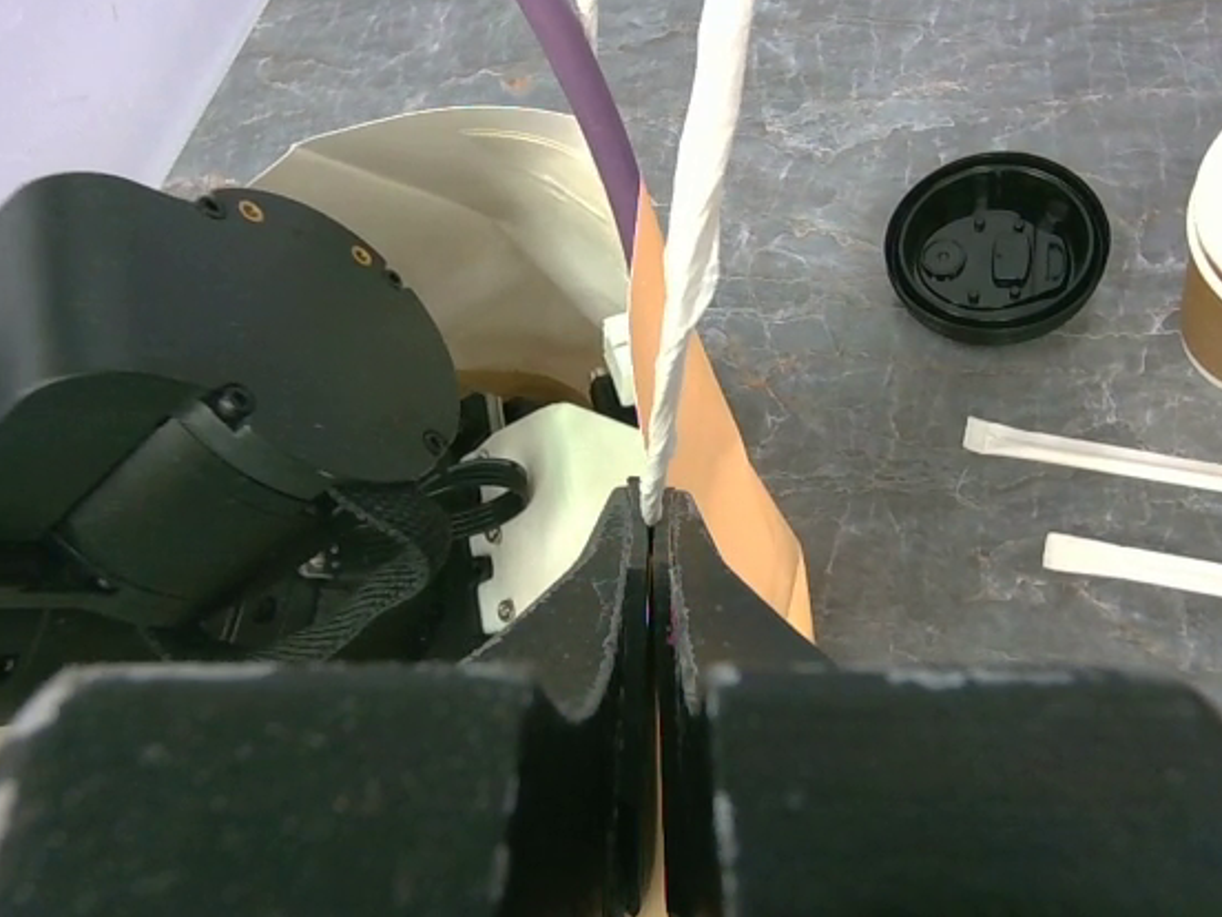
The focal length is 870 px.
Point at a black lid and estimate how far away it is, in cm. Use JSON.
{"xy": [1001, 242], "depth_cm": 38.7}
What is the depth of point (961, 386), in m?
0.386
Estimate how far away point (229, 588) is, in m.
0.139
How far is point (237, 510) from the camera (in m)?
0.126
